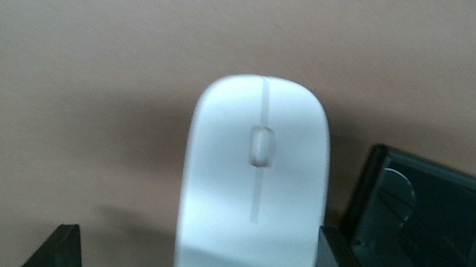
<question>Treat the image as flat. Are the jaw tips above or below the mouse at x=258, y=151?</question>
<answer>The jaw tips appear below the mouse at x=258, y=151 in the image.</answer>
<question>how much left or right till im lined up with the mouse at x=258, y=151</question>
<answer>Approximately 2 centimetres right.</answer>
